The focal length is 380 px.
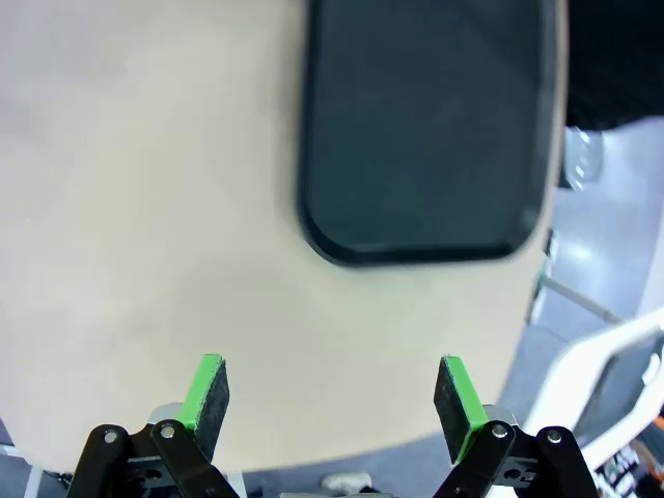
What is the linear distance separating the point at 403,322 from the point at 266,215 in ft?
0.563

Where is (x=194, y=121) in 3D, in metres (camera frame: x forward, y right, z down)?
(0.242, -0.099, -0.096)

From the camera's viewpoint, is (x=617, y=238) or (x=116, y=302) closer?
(x=116, y=302)

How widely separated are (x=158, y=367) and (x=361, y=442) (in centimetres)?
24.6

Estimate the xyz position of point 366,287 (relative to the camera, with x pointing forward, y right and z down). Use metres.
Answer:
(0.333, 0.029, 0.027)

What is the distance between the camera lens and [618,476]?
2.292m

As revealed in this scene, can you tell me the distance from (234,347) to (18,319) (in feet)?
0.659

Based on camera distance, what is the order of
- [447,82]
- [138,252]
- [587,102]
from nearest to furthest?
1. [138,252]
2. [447,82]
3. [587,102]

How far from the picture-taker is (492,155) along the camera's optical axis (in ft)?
1.074

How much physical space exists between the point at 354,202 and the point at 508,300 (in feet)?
0.771

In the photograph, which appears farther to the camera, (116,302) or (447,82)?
(447,82)

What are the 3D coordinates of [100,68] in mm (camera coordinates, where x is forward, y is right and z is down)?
(204, -165, -133)

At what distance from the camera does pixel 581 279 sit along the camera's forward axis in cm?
184.8

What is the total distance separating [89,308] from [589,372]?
2.582ft

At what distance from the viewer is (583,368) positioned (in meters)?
0.568

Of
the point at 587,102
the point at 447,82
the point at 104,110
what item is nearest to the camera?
the point at 104,110

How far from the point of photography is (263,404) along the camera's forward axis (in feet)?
1.118

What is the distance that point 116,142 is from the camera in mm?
227

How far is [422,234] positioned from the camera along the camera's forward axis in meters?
0.329

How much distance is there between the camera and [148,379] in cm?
29.4

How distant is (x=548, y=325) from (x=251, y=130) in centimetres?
207.5

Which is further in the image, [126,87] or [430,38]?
[430,38]

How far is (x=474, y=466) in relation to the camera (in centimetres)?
7.5
